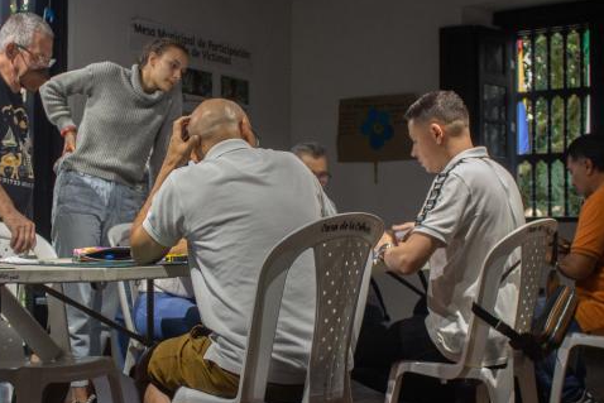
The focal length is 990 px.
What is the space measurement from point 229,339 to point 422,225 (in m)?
0.99

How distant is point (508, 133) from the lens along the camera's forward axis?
26.6ft

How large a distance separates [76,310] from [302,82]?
5.19 m

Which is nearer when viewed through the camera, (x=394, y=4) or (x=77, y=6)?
(x=77, y=6)

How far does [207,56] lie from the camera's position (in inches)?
313

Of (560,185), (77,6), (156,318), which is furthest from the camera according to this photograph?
(560,185)

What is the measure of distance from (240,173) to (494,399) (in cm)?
124

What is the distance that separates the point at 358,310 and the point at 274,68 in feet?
20.6

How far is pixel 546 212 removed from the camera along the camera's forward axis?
321 inches

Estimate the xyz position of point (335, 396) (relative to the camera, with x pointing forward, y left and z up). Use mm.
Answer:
(2608, -88, -513)

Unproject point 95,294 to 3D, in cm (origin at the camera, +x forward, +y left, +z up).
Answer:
(390, 82, -37)

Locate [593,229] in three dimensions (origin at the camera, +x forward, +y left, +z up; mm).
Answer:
(4444, -1266, -125)

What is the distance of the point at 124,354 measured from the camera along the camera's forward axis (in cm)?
397

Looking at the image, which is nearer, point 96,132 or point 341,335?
point 341,335

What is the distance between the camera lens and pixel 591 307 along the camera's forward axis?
4.36m

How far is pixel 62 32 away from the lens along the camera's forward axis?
6.68 meters

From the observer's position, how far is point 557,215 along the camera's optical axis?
26.3 feet

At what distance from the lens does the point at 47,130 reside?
6.65m

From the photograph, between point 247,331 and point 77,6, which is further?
point 77,6

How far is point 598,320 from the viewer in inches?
170

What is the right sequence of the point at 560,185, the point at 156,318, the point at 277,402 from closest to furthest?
the point at 277,402 → the point at 156,318 → the point at 560,185

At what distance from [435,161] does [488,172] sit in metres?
0.26

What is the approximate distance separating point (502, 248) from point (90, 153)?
2.00 metres
